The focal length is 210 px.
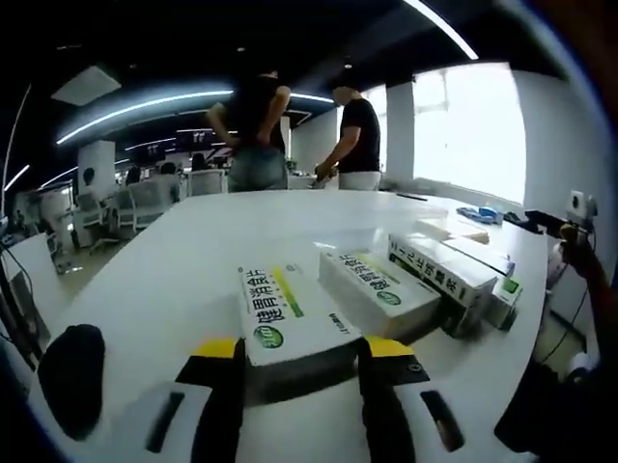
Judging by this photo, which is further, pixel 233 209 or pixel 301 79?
pixel 301 79

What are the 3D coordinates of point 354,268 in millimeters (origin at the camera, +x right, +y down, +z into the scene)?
(43, 24, 184)

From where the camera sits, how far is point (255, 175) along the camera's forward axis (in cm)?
109.9

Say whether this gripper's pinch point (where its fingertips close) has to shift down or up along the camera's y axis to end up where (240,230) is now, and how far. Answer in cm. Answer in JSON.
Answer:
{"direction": "up", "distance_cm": 7.7}

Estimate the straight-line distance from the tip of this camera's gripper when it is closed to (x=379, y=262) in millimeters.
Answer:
106

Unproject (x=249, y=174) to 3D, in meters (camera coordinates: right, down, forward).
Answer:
(-0.333, -0.395, 1.093)

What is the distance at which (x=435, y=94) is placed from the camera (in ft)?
5.857

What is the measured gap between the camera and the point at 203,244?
332mm

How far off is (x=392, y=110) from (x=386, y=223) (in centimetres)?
317.2

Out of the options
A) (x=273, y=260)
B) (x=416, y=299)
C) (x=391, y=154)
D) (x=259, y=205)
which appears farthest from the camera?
(x=391, y=154)

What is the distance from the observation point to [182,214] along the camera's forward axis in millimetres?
560

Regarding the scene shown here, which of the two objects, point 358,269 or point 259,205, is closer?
point 358,269

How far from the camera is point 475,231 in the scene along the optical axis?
1.229 ft

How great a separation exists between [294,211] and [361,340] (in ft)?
1.651

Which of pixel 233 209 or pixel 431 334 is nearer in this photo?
pixel 431 334

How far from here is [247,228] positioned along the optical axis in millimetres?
423

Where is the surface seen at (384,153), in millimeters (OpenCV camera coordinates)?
(1283, -1484, 2998)

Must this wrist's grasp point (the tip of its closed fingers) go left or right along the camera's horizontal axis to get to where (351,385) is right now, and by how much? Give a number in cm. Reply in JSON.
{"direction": "right", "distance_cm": 3.1}

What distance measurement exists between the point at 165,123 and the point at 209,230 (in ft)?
15.654

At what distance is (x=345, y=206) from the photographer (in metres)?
0.659

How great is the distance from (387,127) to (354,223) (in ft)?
10.464

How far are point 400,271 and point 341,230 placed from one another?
0.807 ft

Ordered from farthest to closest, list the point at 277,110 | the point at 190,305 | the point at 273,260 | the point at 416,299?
the point at 277,110
the point at 273,260
the point at 190,305
the point at 416,299

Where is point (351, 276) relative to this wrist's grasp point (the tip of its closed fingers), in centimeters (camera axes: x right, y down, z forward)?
(4.0, -2.2, 4.7)

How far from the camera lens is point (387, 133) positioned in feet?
9.205

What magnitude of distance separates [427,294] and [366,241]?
22.2cm

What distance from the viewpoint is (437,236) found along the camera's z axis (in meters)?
0.377
